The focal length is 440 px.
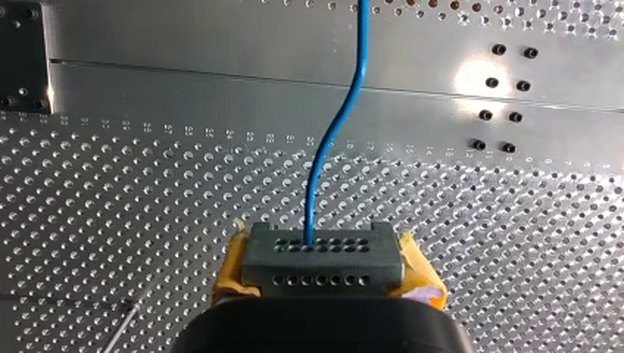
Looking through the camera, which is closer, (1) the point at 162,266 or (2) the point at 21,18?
(2) the point at 21,18

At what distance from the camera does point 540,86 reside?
16.68 inches

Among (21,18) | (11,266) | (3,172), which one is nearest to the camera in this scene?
(21,18)

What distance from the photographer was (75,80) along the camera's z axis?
420 mm

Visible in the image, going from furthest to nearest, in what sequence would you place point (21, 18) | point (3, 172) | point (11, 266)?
1. point (11, 266)
2. point (3, 172)
3. point (21, 18)

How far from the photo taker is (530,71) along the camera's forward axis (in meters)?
0.419

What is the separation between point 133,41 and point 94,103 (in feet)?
0.234

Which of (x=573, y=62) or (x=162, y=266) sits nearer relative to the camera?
(x=573, y=62)

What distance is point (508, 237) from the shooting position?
1.557 feet

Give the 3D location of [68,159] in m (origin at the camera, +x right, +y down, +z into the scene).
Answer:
(-0.245, -0.029, 0.444)

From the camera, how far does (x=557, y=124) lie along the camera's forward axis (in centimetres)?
43.5

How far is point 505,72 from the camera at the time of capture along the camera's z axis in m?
0.419

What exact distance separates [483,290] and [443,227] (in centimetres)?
9.1

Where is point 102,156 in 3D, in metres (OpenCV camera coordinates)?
(-0.211, -0.032, 0.443)

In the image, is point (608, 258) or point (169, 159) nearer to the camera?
point (169, 159)

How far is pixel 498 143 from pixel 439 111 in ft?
0.226

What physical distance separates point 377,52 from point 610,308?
1.276 feet

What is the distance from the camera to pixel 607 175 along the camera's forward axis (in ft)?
1.482

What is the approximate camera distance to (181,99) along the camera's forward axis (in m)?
0.426

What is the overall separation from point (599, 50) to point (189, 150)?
40.2cm

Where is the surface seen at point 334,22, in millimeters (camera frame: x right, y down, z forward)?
(19, -152, 405)

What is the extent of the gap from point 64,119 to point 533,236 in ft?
1.610

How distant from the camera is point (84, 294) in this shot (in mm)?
491
